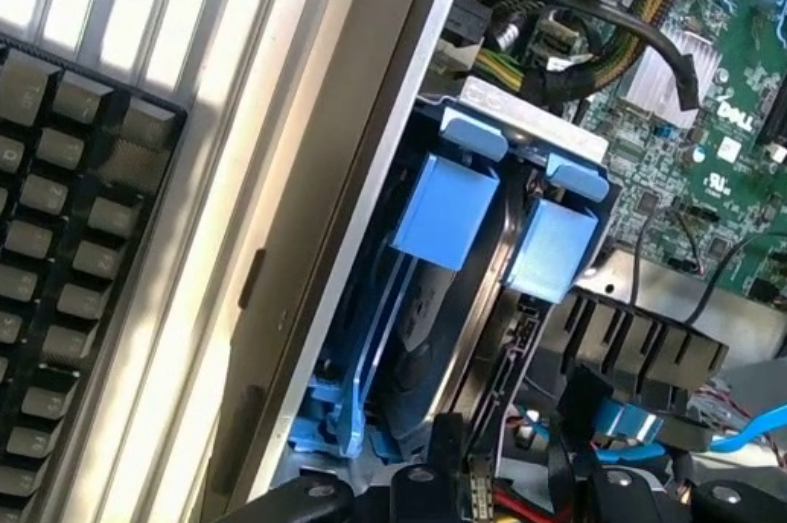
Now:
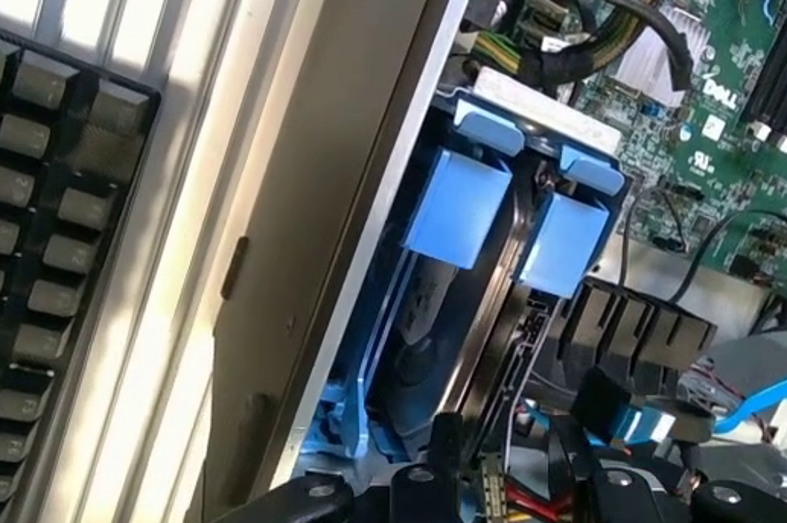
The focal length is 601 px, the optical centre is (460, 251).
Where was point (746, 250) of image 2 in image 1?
[766, 273]
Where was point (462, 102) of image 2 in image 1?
[448, 110]
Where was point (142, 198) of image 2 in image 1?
[168, 210]
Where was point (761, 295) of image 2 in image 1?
[785, 321]
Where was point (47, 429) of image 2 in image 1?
[72, 428]
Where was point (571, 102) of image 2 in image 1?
[576, 120]
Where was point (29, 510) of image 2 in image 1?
[52, 507]
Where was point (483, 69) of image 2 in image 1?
[471, 79]
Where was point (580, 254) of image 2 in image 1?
[569, 260]
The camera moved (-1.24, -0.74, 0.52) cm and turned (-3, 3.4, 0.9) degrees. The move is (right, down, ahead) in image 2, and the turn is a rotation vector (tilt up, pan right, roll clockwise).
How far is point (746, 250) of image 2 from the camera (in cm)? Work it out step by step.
In image 1: (766, 273)
Lens distortion: small
With the camera's turn undone = (766, 273) rotated by (3, -3.4, -0.9) degrees = (722, 237)
Parallax in x = 722 − 746 = -24 px
Pixels from centre = 722 − 460 = 262 px
Depth = (focal length × move right − pixels from centre × move ahead) / parallax = (601 × (-1.24) − 262 × 0.52) / (-24) = (-745.24 − 136.24) / (-24) = -881.48 / (-24) = 36.7 cm
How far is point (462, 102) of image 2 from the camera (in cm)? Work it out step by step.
In image 1: (448, 110)
Lens distortion: small
With the camera's turn undone = (448, 110) rotated by (3, -3.4, -0.9) degrees = (409, 76)
Parallax in x = 409 − 462 = -53 px
Pixels from centre = 409 − 460 = -51 px
Depth = (focal length × move right − pixels from centre × move ahead) / parallax = (601 × (-1.24) − (-51) × 0.52) / (-53) = (-745.24 − (-26.52)) / (-53) = -718.72 / (-53) = 13.6 cm
